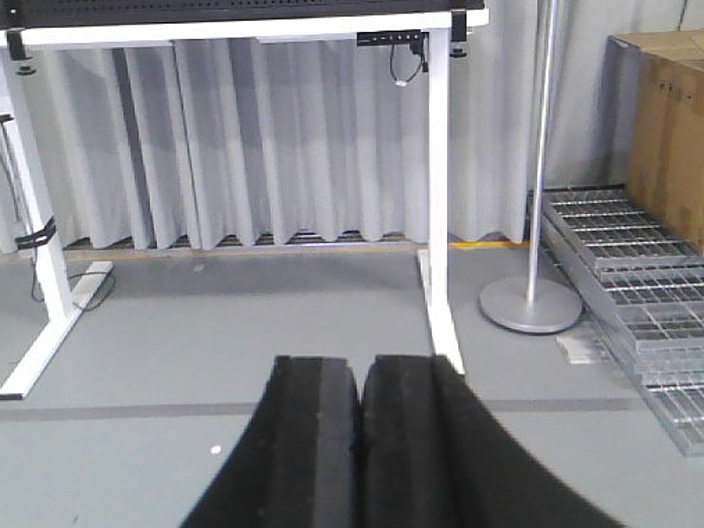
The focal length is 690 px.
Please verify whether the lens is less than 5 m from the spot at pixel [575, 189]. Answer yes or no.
yes

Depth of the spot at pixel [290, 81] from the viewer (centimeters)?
approx. 208.0 cm

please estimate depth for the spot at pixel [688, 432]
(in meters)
approx. 1.449 m

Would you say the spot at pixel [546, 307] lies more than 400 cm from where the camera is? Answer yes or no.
no

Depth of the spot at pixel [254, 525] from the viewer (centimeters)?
approx. 7.7 cm

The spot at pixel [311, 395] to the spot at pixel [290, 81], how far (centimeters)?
approx. 206.7 cm

